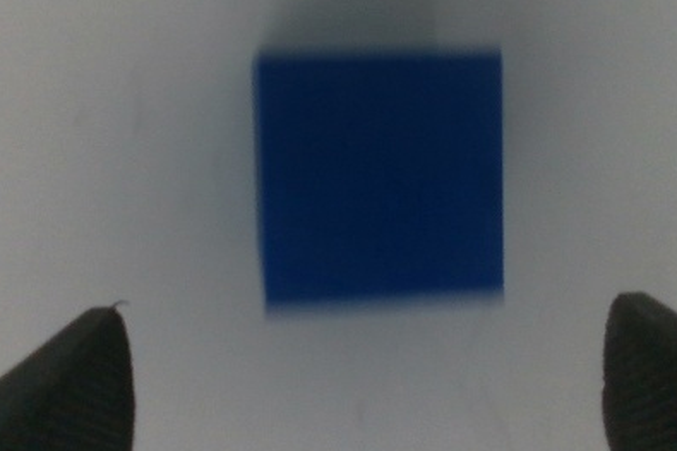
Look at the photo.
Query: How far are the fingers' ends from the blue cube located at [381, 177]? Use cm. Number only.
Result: 4.9
